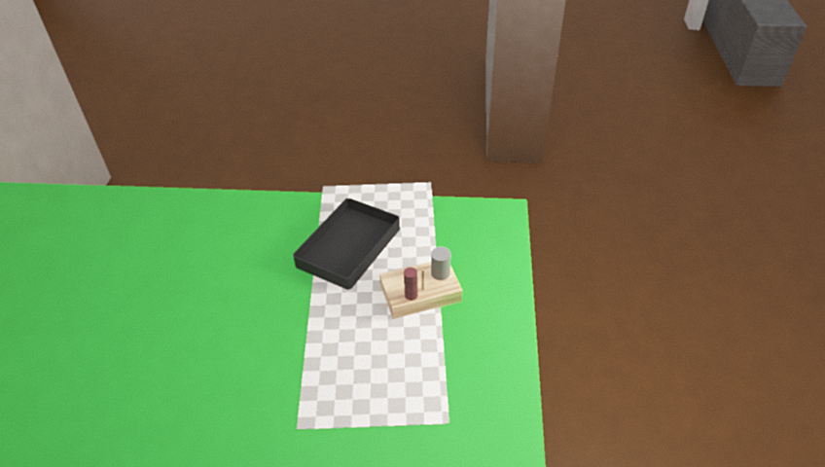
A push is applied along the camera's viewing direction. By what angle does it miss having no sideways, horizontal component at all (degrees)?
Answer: 46°
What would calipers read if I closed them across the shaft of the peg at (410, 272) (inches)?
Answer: 0.8 inches
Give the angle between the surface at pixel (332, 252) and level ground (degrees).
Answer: 0°
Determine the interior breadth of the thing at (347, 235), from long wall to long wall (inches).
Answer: 4.4 inches
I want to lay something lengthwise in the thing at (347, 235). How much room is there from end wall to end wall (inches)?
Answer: 6.6 inches
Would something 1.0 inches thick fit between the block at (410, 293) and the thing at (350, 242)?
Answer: Yes
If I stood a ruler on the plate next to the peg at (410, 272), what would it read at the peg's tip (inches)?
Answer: 2.1 inches
